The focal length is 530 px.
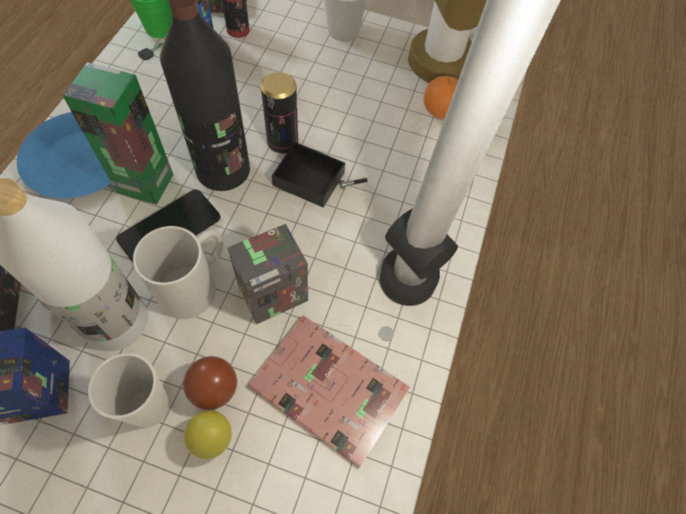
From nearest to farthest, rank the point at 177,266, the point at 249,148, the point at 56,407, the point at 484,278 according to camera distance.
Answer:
the point at 56,407 < the point at 177,266 < the point at 249,148 < the point at 484,278

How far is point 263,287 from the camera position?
663 millimetres

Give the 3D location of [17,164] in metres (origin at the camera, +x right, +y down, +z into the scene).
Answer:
(-0.513, -0.147, 0.842)

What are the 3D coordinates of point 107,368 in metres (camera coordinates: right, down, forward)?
(-0.270, 0.129, 0.614)

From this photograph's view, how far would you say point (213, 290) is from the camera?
2.486ft

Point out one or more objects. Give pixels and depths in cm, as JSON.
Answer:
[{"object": "coin", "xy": [386, 333], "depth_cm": 75.2}, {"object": "tray", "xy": [309, 174], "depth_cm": 87.4}, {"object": "mug", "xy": [174, 262], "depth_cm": 76.3}, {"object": "ball", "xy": [210, 383], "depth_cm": 64.5}]

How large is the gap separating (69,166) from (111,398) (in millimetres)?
417

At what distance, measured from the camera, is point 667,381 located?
156.5 centimetres

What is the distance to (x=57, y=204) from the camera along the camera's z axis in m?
0.53

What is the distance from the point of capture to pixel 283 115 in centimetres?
81.1

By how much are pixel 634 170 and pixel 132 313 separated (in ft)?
6.10

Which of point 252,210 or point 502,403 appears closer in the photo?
point 252,210

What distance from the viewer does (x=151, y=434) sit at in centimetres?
67.5

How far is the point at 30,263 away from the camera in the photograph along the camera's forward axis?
0.51 m

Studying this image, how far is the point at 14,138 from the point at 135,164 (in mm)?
1434

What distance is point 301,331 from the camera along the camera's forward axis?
2.422ft

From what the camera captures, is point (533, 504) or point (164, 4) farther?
point (533, 504)

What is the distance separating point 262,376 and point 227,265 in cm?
18.2
